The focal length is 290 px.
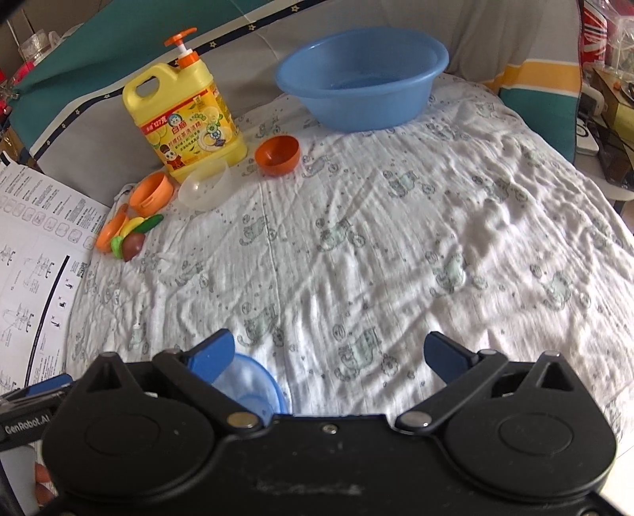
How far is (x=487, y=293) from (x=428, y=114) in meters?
0.310

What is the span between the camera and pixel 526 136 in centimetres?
32.1

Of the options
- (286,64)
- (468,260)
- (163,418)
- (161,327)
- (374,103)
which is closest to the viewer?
(163,418)

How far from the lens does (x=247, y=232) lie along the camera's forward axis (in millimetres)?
361

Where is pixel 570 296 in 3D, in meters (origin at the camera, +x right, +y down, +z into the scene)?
(0.215, 0.030, 0.195)

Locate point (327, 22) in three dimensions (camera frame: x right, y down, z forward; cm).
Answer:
(-0.2, -44.8, 41.8)

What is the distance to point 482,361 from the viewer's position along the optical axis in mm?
79

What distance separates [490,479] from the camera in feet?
0.113

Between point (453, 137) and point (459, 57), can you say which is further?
point (459, 57)

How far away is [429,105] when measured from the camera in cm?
41.0

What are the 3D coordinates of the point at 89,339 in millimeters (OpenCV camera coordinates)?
(-382, 125, 344)

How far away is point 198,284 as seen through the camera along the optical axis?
33.2 cm

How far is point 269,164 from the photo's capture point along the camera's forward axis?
0.408 m

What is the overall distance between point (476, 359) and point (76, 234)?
80.7 cm

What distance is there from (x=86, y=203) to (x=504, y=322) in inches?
36.05

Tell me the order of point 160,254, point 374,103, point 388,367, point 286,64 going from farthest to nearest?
point 286,64 > point 160,254 > point 374,103 > point 388,367

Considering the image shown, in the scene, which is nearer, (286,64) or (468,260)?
(468,260)

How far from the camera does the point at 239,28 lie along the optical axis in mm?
411

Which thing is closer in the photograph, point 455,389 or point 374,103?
point 455,389

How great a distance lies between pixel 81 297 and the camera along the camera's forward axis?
421mm

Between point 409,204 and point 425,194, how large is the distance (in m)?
0.023

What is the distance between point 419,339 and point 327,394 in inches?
3.40

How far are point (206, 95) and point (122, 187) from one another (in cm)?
43.2
